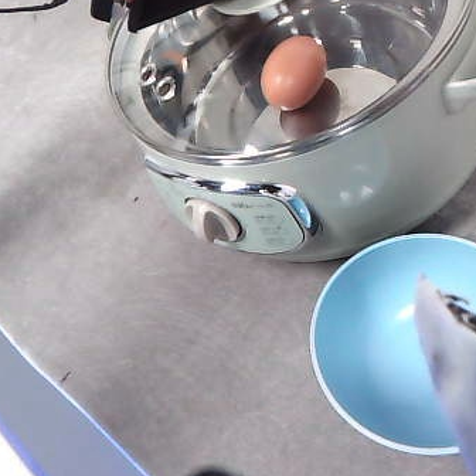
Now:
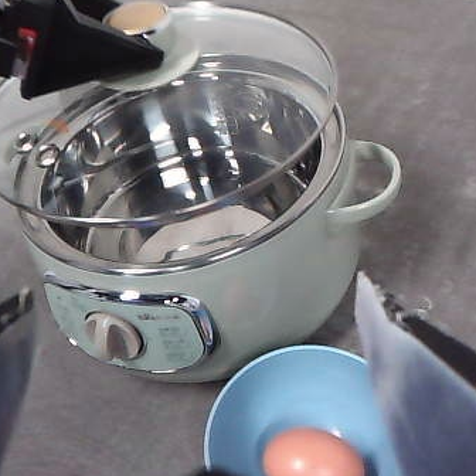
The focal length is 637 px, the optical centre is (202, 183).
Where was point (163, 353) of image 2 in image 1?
[262, 238]
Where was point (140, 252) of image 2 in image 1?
[254, 127]
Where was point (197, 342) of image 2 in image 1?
[295, 229]
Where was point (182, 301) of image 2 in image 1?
[275, 190]
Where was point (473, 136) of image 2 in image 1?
out of view
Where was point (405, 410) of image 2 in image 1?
on the gripper
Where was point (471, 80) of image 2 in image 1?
out of view
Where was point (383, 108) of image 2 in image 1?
out of view
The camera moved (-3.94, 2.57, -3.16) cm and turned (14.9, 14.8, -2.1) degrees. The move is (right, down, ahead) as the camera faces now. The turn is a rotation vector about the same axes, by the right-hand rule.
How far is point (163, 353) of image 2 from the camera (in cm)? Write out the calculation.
Same point in image 1: (262, 238)
Lens distortion: small
Without the rotation = (262, 238) rotated by (-14.9, -14.8, 2.1) degrees = (89, 414)
Parallax in x = 89 - 163 = -74 px
Pixels from centre = 89 - 202 = -113 px
Depth = (focal length · move right - pixels from centre · move ahead) / parallax = (637 · (-3.94) - (-113) · (-3.16)) / (-74) = (-2509.78 - 357.08) / (-74) = -2866.86 / (-74) = 38.7 cm
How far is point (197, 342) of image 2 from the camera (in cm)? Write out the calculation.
Same point in image 1: (295, 229)
Lens distortion: small
Without the rotation = (295, 229) rotated by (-14.9, -14.8, 2.1) degrees = (124, 404)
Parallax in x = 124 - 197 = -73 px
Pixels from centre = 124 - 202 = -78 px
Depth = (focal length · move right - pixels from centre · move ahead) / parallax = (637 · (-3.94) - (-78) · (-3.16)) / (-73) = (-2509.78 - 246.48) / (-73) = -2756.26 / (-73) = 37.8 cm
